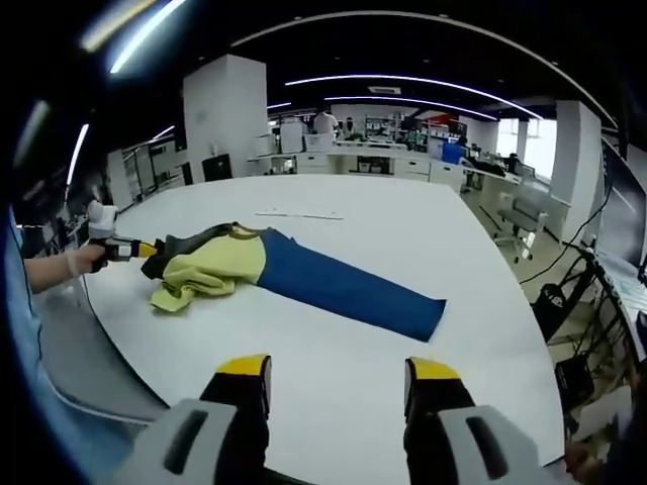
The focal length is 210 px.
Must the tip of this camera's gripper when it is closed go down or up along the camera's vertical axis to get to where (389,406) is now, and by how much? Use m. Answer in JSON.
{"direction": "down", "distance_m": 0.106}

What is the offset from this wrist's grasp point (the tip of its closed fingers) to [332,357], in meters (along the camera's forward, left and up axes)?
(0.119, 0.014, -0.067)

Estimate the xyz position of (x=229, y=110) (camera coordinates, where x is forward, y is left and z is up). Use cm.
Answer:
(218.6, 144.9, 207.0)

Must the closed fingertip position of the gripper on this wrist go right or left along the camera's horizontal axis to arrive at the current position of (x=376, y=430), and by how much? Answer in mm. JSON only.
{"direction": "right", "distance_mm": 32}

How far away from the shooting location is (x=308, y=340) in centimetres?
27.0

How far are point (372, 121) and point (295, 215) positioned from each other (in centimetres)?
597.9

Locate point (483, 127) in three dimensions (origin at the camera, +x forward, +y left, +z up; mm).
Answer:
(4503, -4686, 4106)

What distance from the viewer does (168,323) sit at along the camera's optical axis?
27.6 cm

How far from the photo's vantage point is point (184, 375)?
204 mm

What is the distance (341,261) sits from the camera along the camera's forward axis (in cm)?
42.2

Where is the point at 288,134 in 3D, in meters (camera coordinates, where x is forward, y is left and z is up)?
(2.240, 0.550, 1.506)

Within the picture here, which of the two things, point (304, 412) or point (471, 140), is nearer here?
point (304, 412)

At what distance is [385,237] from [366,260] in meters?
0.110

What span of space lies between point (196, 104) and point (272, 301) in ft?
11.602

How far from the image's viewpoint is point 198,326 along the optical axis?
0.915 feet

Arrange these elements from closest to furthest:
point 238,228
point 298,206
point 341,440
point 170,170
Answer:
point 341,440 < point 238,228 < point 298,206 < point 170,170

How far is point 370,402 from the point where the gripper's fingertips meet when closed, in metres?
0.124

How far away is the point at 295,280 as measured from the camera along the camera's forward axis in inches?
14.39

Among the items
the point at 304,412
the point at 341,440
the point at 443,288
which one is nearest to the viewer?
the point at 341,440

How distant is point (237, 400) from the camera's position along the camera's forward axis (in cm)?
6.3

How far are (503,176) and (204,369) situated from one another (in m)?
2.928

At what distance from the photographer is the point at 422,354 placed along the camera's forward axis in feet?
0.786

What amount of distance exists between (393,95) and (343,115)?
5.534ft

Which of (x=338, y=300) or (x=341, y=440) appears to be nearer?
(x=341, y=440)

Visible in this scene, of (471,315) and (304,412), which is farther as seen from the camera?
(471,315)

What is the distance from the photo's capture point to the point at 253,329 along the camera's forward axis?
0.282m

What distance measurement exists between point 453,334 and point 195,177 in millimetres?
3646
